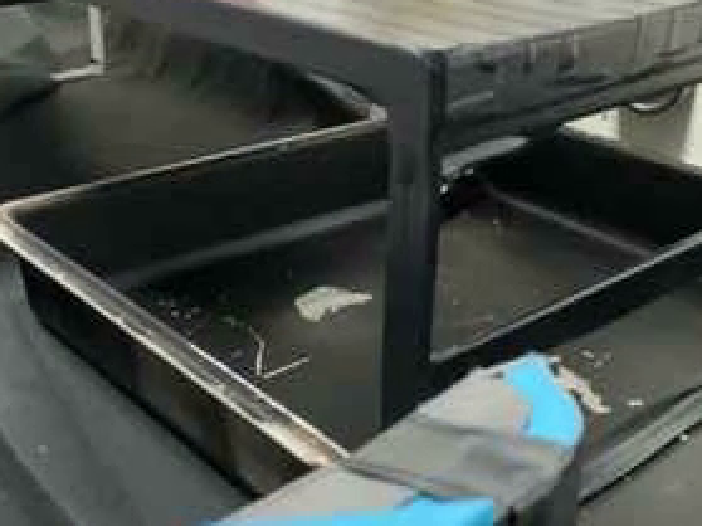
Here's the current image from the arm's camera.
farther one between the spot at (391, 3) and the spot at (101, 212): The spot at (101, 212)
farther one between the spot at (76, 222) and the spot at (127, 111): The spot at (127, 111)
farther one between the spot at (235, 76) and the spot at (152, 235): The spot at (235, 76)
